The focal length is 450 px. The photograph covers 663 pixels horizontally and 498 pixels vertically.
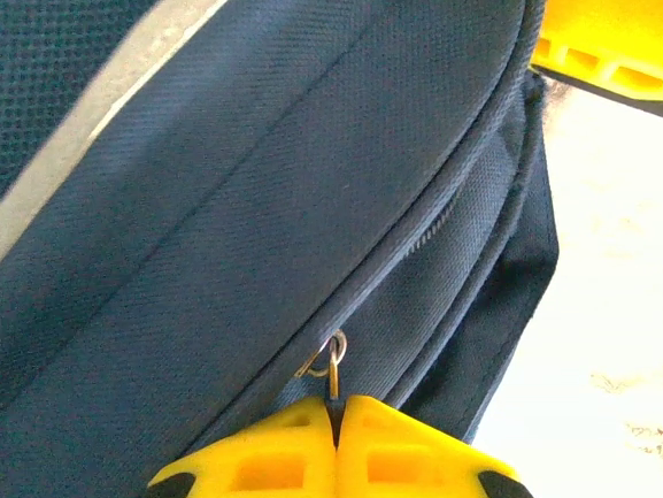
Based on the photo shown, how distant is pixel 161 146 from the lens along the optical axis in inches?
3.13

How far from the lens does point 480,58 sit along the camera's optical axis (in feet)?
0.276

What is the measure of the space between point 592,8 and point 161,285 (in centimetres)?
10.1

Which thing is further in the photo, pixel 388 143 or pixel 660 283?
pixel 660 283

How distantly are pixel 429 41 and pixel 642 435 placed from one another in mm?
298

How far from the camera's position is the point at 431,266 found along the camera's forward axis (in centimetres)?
10.5

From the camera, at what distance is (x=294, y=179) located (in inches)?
3.29

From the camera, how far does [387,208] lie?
7.9cm

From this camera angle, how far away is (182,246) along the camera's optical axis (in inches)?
3.28

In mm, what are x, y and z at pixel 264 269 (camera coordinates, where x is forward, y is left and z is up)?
(81, 12, -4)

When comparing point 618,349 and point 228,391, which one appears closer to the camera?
point 228,391

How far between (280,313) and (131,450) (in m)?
0.036

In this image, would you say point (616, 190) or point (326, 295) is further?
point (616, 190)

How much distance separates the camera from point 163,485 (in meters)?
0.059

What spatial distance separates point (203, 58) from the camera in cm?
7.8

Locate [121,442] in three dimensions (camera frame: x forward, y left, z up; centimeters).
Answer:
(7.9, 3.7, -3.4)

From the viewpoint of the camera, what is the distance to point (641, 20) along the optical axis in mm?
88

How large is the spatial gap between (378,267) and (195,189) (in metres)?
0.037

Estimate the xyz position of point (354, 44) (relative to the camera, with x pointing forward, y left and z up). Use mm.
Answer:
(88, -4, 40)

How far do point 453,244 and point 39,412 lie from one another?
0.092 meters

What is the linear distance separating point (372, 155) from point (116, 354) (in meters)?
0.059
